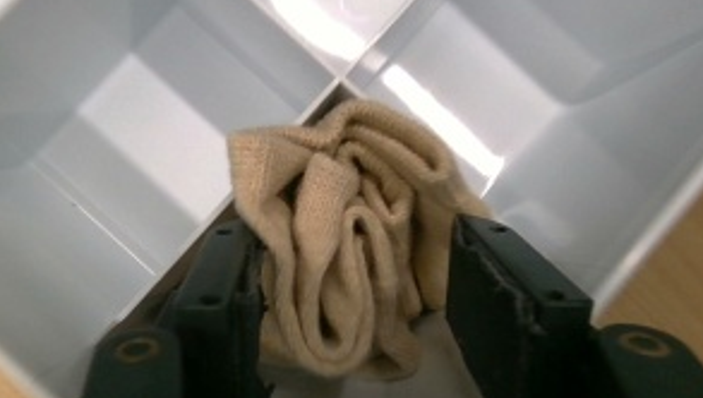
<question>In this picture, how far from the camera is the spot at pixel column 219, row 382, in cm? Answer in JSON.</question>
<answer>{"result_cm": 6.6}</answer>
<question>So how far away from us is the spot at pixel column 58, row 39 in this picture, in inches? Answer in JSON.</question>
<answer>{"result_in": 5.0}</answer>
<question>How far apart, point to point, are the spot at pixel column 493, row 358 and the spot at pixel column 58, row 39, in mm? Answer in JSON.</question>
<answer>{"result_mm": 123}</answer>
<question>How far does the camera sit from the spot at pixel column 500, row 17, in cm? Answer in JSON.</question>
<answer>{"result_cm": 17.2}</answer>
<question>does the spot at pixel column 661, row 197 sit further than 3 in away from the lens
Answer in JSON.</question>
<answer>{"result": true}</answer>
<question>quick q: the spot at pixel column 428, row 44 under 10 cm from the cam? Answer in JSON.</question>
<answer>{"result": false}</answer>
